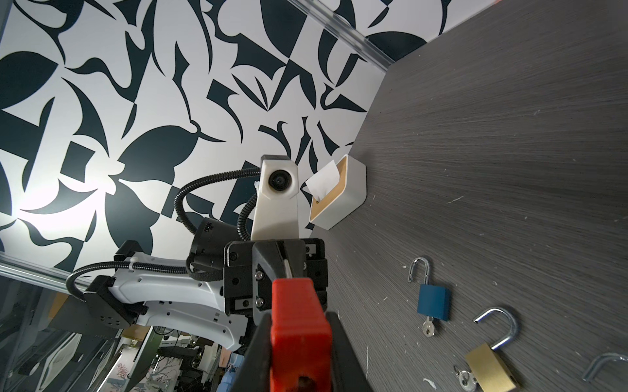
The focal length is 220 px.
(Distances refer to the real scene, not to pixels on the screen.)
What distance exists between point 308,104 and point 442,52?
37.9 cm

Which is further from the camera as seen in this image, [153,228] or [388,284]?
[153,228]

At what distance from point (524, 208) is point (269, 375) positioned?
0.30m

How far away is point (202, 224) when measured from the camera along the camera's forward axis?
273 mm

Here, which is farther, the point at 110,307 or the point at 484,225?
the point at 110,307

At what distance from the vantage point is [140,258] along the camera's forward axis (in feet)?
1.19

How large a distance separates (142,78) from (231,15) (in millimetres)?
304

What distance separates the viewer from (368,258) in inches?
16.73

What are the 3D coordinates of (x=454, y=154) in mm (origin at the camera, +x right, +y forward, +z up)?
(239, 338, 63)

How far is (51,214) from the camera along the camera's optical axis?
25.14 inches

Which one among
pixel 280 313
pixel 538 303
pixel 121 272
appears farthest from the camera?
pixel 121 272

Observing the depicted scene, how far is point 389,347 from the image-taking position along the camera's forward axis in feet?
1.02

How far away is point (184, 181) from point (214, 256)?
0.51 metres

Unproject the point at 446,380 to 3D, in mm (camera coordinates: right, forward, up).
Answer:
(158, 234, -182)

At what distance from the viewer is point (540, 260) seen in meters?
0.21

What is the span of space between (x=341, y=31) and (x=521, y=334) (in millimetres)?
779

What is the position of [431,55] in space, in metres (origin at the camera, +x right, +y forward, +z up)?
(0.301, 0.503, 0.307)

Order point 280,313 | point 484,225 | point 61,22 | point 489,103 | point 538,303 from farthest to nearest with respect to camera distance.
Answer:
1. point 61,22
2. point 489,103
3. point 484,225
4. point 538,303
5. point 280,313

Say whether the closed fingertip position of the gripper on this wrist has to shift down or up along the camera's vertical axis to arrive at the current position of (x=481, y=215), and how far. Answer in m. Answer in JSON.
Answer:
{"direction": "up", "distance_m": 0.031}

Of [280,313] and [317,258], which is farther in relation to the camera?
[317,258]

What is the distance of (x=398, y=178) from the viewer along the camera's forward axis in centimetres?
43.7

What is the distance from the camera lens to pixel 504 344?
20.5 cm

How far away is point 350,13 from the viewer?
636 millimetres

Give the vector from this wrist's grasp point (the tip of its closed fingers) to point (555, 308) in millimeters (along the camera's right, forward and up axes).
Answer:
(217, 91, -36)

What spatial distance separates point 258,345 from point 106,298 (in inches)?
14.96

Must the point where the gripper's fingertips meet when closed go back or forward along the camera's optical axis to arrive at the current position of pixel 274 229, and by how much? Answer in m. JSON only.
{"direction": "forward", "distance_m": 0.128}

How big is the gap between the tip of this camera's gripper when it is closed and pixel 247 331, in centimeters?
42.0
